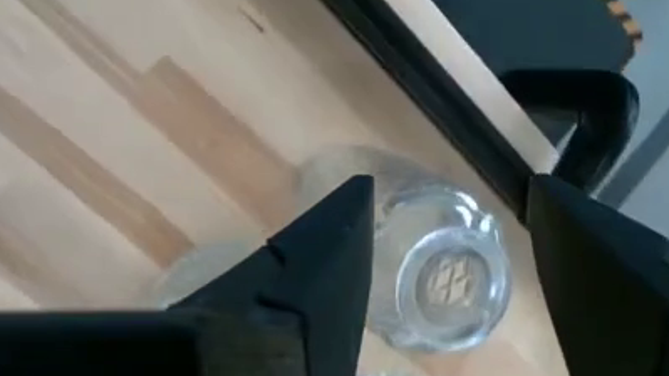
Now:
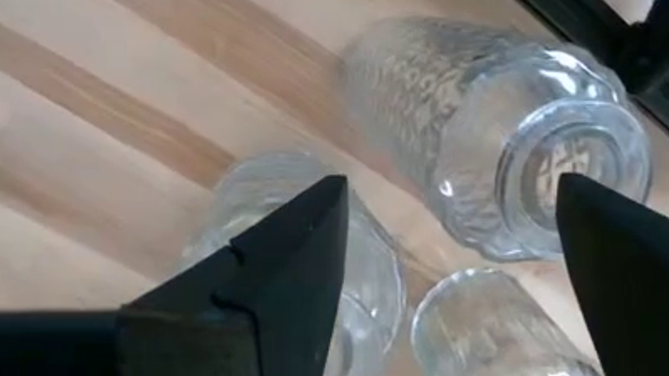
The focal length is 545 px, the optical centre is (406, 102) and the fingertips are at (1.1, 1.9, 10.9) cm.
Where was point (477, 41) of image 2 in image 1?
[406, 175]
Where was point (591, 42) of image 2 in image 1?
[503, 183]
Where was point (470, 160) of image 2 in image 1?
[386, 263]
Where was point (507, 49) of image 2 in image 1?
[424, 187]
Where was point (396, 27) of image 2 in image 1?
[348, 153]
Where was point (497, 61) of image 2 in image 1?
[415, 194]
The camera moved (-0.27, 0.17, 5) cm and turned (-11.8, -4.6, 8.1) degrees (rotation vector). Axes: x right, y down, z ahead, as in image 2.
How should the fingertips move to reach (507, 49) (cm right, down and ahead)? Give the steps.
Same point in image 1: (424, 187)
Lens distortion: small
With the camera's turn undone = (424, 187) rotated by (11.8, 4.6, -8.1) degrees = (471, 68)
Disparity in x = 471 - 507 = -36 px
Pixels from centre = 471 - 406 = 65 px
Depth = (focal length * move right - pixels from centre * move ahead) / disparity = (545 * (-0.27) - 65 * 5) / (-36) = (-147.15 - 325) / (-36) = -472.15 / (-36) = 13.1 cm
Right of the camera = (x - centre x) * depth / focal length = (507 - 406) * 13.1 / 545 = 2.4 cm
Down from the camera = (y - centre y) * depth / focal length = (49 - 102) * 13.1 / 545 = -1.3 cm
From the fingertips = (right, down, depth) - fingertips = (2.4, -1.3, 13.1) - (1.1, 1.9, 10.9) = (1.3, -3.2, 2.2) cm
Would the fingertips close on that exact spot? no
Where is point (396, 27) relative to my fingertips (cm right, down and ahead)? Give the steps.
Same point in image 1: (348, 153)
Lens distortion: small
With the camera's turn undone = (348, 153) rotated by (11.8, 4.6, -8.1) degrees = (392, 45)
Disparity in y = 45 - 27 = 18 px
Pixels from centre = 45 - 102 = -57 px
Depth = (focal length * move down - pixels from centre * move ahead) / disparity = (545 * 0.17 - (-57) * 5) / 18 = (92.65 - (-285)) / 18 = 377.65 / 18 = 21.0 cm
Right of the camera = (x - centre x) * depth / focal length = (396 - 406) * 21.0 / 545 = -0.4 cm
Down from the camera = (y - centre y) * depth / focal length = (27 - 102) * 21.0 / 545 = -2.9 cm
From the fingertips = (right, down, depth) - fingertips = (-0.4, -2.9, 21.0) - (1.1, 1.9, 10.9) = (-1.5, -4.8, 10.1) cm
Would the fingertips close on that exact spot? no
